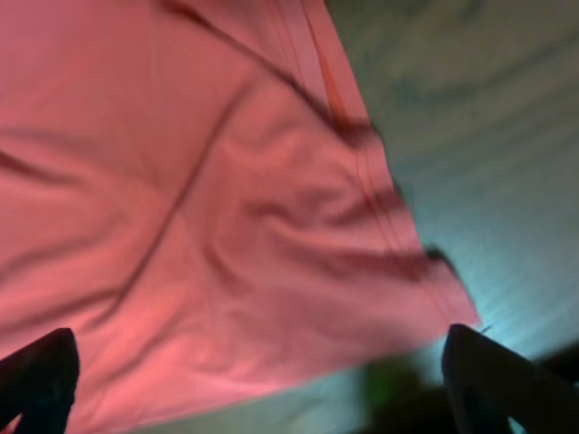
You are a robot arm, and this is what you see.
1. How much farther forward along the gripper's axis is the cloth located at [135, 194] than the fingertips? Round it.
19 centimeters
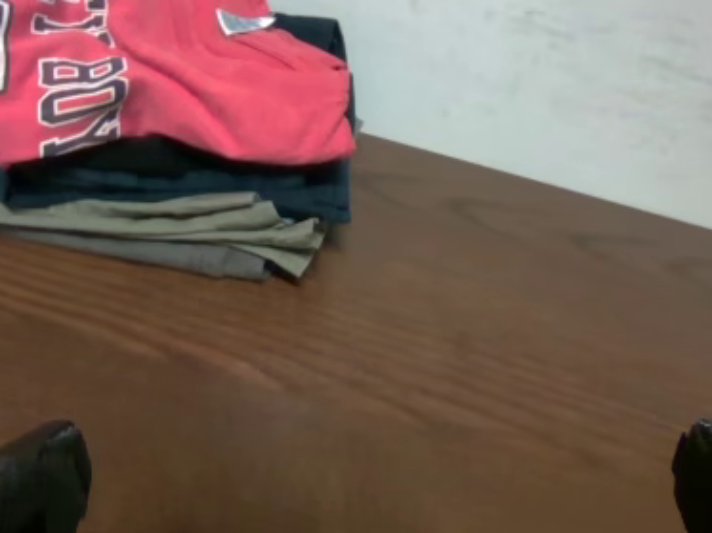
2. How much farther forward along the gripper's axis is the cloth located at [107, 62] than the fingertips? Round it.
28 centimeters
